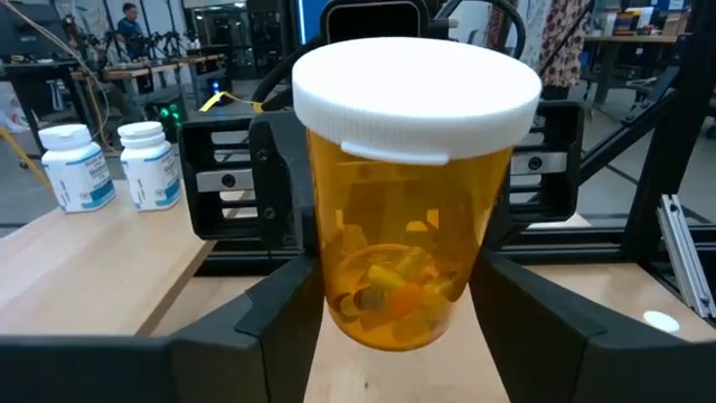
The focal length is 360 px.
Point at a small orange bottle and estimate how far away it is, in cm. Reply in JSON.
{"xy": [416, 106], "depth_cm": 5.6}
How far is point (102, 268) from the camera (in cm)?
28.1
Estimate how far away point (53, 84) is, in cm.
351.9
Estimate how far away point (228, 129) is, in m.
0.166
